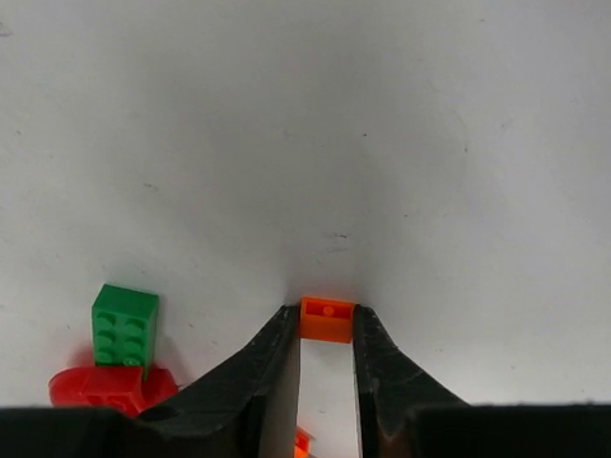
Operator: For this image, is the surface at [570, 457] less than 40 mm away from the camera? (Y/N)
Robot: Y
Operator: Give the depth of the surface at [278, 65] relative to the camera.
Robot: 103 mm
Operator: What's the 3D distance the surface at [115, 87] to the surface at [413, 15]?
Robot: 63 mm
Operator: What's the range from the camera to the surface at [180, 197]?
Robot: 126 mm
